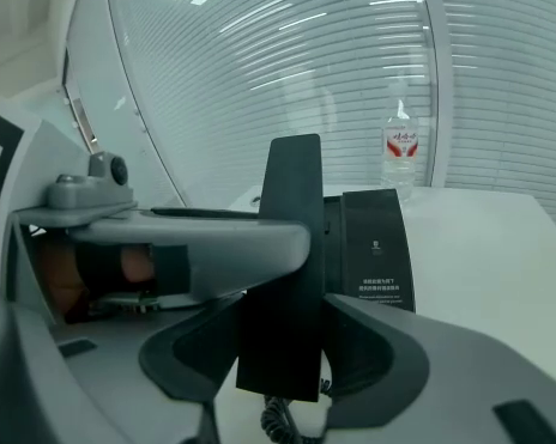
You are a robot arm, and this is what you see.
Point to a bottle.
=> column 399, row 153
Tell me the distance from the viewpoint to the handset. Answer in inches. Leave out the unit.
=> 5
